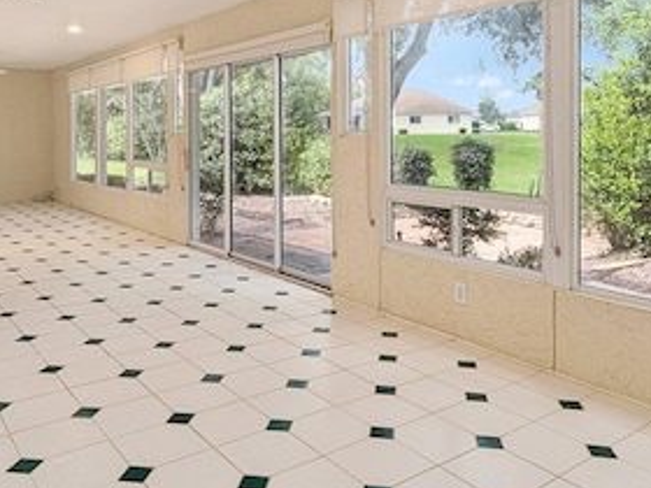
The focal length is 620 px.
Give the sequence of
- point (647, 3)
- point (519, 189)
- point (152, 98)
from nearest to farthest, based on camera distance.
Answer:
point (647, 3) < point (519, 189) < point (152, 98)

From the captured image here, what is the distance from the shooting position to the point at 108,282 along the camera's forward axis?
5747mm

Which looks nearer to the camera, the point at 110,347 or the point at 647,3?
the point at 647,3

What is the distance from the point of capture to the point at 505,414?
315 centimetres

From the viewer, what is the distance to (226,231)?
6.79 meters

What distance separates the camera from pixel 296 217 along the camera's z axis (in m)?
5.90

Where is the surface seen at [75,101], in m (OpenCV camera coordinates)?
(-4.19, -2.44, 10.22)

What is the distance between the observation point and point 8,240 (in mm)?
7825

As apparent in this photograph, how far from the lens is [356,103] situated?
466 centimetres

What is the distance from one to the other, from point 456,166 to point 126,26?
4.80m

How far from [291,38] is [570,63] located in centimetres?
270

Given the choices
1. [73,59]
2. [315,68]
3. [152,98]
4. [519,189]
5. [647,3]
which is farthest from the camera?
[73,59]

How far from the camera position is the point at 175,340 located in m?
4.23

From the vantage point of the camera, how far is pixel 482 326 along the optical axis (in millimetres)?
3968

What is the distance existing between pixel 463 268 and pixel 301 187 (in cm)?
215

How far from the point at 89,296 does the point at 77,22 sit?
10.8 ft

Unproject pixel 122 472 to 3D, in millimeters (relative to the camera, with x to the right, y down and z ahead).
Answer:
(-815, 887, 2682)

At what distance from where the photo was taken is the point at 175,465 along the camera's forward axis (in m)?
2.73

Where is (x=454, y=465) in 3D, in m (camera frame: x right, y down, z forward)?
(0.53, 0.88, 2.72)

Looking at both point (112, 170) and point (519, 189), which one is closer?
point (519, 189)

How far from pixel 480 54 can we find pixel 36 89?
10.0 meters

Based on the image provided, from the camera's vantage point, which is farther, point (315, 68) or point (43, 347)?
point (315, 68)

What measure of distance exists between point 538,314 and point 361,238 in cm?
158
